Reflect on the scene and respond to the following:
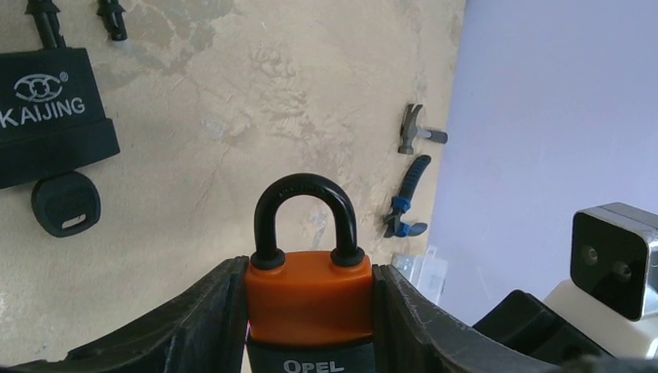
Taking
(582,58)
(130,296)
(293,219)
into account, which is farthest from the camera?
(582,58)

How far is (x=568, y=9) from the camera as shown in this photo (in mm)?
642

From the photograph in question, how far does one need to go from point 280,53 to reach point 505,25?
1.713ft

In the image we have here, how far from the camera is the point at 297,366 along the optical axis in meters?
0.132

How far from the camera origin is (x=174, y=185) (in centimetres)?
25.5

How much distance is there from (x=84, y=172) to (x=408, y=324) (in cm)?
18.8

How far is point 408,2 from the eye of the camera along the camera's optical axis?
49.0 cm

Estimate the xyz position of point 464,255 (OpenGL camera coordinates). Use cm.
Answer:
(23.5, -11.9, -71.5)

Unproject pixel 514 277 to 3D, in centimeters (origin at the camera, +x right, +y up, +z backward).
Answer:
(30.3, -14.8, -67.1)

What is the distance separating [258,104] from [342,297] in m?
0.210

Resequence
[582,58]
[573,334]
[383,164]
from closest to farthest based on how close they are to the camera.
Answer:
[573,334] → [383,164] → [582,58]

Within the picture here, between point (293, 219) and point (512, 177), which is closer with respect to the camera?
point (293, 219)

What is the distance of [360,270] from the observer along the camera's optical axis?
131 millimetres

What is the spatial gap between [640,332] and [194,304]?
0.594ft

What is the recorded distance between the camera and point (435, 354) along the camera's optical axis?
6.7 centimetres

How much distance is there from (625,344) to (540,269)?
0.530 metres

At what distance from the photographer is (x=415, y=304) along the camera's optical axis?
0.099m

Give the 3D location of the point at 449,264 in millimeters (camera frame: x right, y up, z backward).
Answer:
(211, -137, -728)

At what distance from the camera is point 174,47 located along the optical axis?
0.241m

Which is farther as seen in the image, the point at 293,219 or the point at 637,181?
the point at 637,181

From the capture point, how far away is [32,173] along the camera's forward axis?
0.164 meters

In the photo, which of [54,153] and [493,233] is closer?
[54,153]

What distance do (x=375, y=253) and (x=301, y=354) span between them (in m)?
0.403
